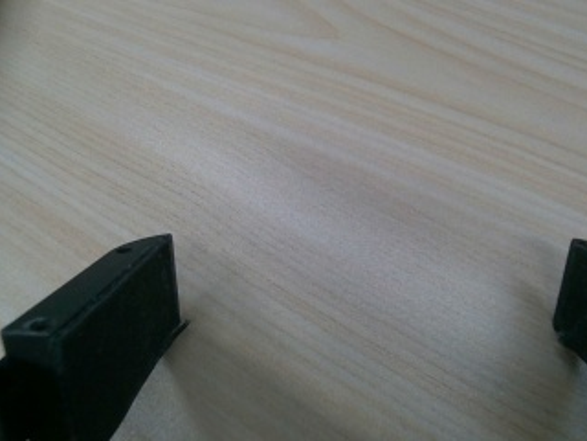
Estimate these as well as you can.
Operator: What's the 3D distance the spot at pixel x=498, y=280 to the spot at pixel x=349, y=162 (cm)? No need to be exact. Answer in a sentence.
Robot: In the real scene, the spot at pixel x=498, y=280 and the spot at pixel x=349, y=162 are separated by 5 cm, point to point.
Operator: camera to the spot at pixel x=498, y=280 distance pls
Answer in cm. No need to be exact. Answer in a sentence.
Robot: The z-distance from the camera to the spot at pixel x=498, y=280 is 10 cm.
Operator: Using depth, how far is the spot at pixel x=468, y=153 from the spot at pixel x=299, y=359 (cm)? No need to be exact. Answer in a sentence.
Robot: The distance from the spot at pixel x=468, y=153 to the spot at pixel x=299, y=359 is 8 cm.
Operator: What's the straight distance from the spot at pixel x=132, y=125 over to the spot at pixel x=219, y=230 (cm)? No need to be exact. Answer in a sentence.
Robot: distance from the spot at pixel x=132, y=125 to the spot at pixel x=219, y=230 is roughly 5 cm
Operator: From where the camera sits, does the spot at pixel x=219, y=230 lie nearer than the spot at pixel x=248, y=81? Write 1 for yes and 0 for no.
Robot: 1
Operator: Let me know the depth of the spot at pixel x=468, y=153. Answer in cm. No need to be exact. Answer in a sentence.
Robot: The z-distance from the camera to the spot at pixel x=468, y=153 is 12 cm.
